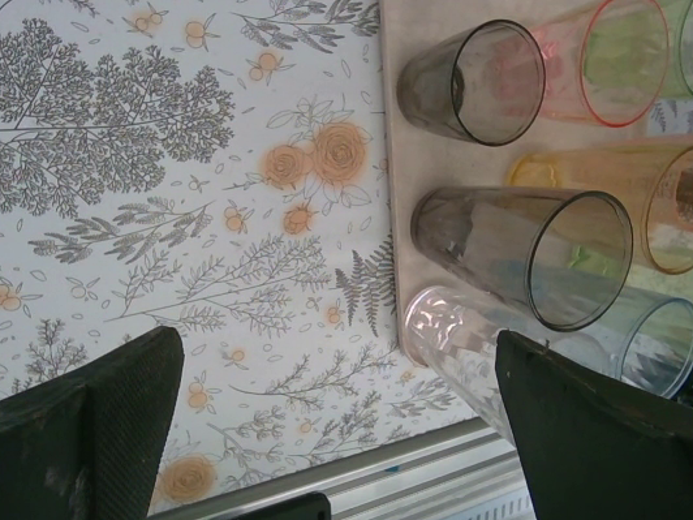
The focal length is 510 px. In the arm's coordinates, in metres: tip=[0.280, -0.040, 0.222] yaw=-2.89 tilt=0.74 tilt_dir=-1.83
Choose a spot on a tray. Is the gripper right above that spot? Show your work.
Tray: at (431, 0)
Going straight down, the gripper lands at: (209, 232)
Error right in the image ≈ 0.165 m
Error up in the image ≈ 0.157 m
Image right, in the arm's axes = (cos(yaw), sin(yaw)) = (cos(-2.89), sin(-2.89)) = (-0.969, -0.249)
Image up, in the arm's axes = (-sin(yaw), cos(yaw)) = (0.249, -0.969)
Move = error right × image right + error up × image up = 0.165 × (-0.969, -0.249) + 0.157 × (0.249, -0.969) = (-0.121, -0.193) m
Goal = tip + move = (0.280, -0.040) + (-0.121, -0.193) = (0.159, -0.233) m
Distance to move = √((-0.121)² + (-0.193)²) = 0.228 m
Lined up (within 0.02 m)? 0.228 ≥ 0.02, so no
